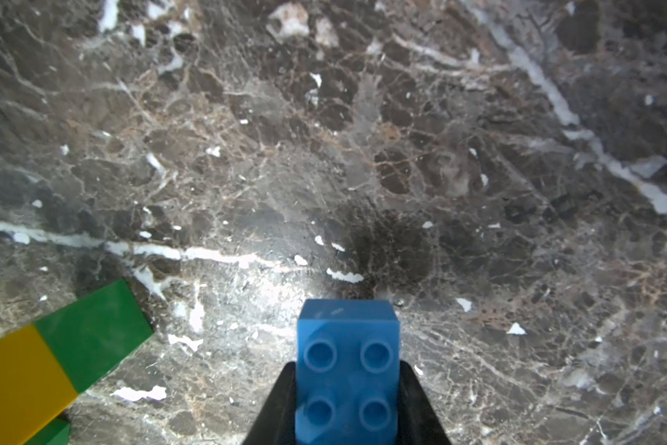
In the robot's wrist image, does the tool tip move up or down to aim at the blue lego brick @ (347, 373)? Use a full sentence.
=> To line up on the blue lego brick @ (347, 373), the camera view shows the gripper should go up.
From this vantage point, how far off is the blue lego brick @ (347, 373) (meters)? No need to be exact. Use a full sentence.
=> From where the picture was taken, the blue lego brick @ (347, 373) is about 0.08m away.
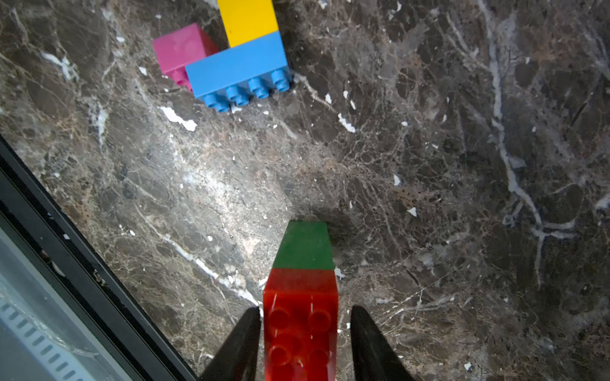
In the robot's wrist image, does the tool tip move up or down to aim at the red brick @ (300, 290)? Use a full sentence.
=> To line up on the red brick @ (300, 290), the camera view shows the gripper should go up.
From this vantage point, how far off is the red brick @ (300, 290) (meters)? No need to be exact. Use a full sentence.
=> From where the picture was taken, the red brick @ (300, 290) is about 0.09m away.
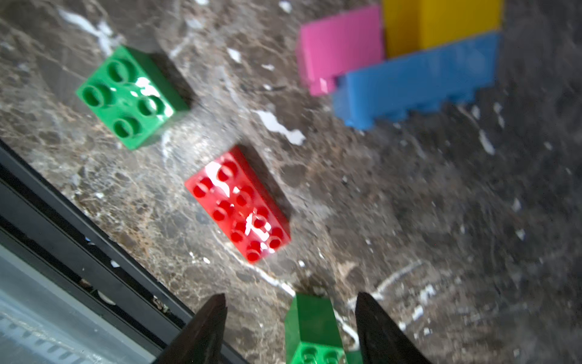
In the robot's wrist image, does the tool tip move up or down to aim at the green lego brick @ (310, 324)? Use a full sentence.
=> To line up on the green lego brick @ (310, 324), the camera view shows the gripper should go down.
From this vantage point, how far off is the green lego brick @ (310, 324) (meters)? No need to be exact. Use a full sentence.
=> From where the picture was taken, the green lego brick @ (310, 324) is about 0.15m away.
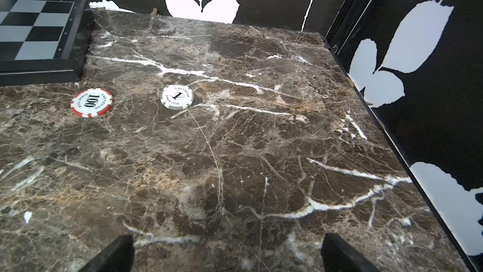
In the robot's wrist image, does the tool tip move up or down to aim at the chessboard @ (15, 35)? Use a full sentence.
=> To line up on the chessboard @ (15, 35), the camera view shows the gripper should go up.
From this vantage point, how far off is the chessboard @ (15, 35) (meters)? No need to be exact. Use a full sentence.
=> From where the picture was taken, the chessboard @ (15, 35) is about 0.21m away.
